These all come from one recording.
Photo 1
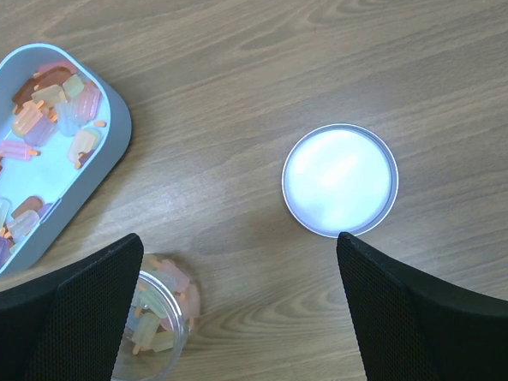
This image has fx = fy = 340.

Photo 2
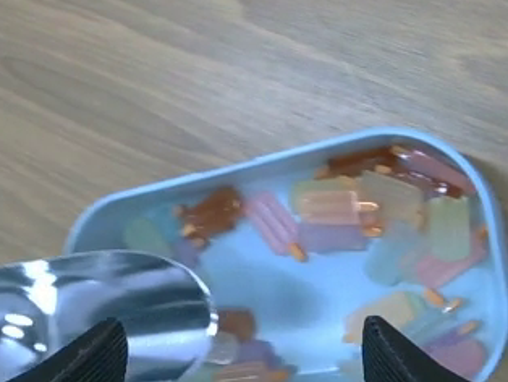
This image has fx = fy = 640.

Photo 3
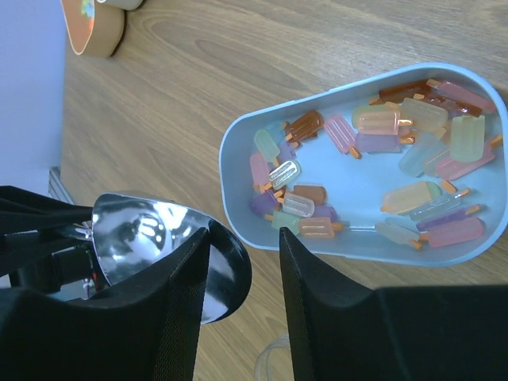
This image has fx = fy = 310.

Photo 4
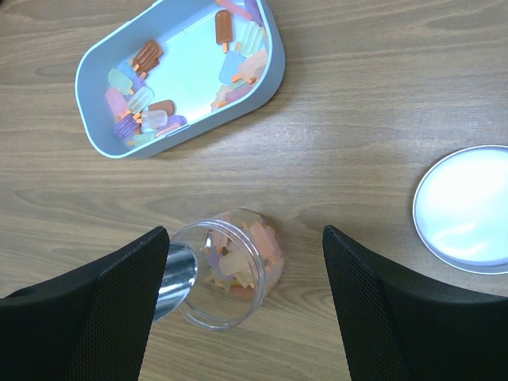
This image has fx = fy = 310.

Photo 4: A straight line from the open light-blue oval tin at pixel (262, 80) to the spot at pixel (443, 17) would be 13.0 centimetres long.
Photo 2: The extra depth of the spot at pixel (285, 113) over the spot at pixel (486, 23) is 3.8 centimetres.
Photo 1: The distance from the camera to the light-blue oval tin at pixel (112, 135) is 24.5 centimetres.
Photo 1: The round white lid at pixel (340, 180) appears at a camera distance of 26.1 centimetres.
